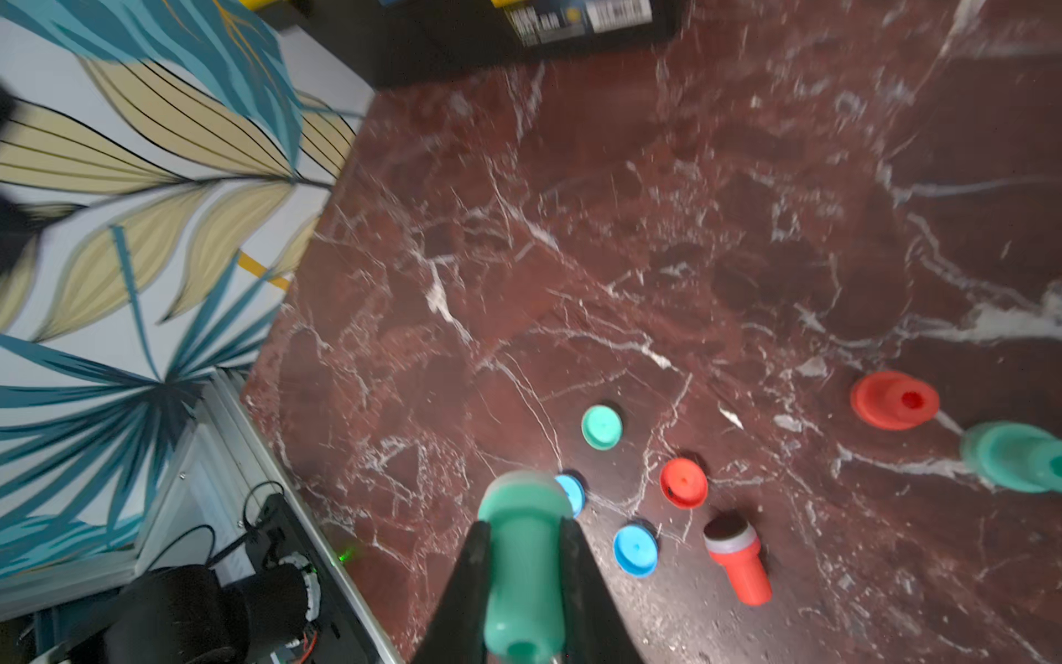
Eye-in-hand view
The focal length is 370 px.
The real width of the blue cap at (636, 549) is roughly 0.028 metres.
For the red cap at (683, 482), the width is 0.026 metres.
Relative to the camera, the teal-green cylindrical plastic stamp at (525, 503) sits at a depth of 0.093 metres.
